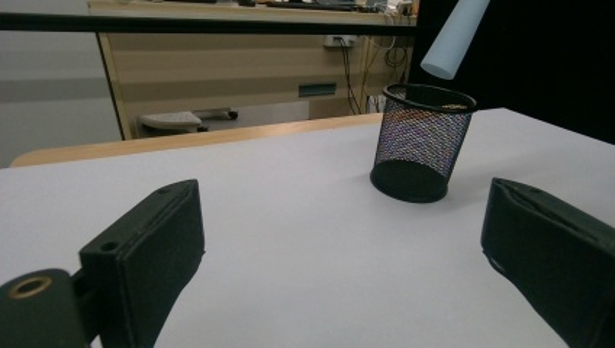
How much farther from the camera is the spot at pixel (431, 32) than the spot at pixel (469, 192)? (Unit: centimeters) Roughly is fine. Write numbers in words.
one hundred centimetres
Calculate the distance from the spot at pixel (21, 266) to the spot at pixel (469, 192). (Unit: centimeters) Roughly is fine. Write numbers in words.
thirty-nine centimetres
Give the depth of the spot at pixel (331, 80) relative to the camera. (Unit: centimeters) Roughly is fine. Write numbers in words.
one hundred sixty centimetres
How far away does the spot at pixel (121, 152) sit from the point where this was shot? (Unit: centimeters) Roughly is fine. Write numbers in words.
forty-one centimetres
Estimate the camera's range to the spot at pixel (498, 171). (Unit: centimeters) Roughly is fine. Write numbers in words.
thirty-eight centimetres
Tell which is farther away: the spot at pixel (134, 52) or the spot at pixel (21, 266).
the spot at pixel (134, 52)
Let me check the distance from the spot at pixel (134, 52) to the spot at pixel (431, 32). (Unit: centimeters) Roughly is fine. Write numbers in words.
one hundred twenty-one centimetres
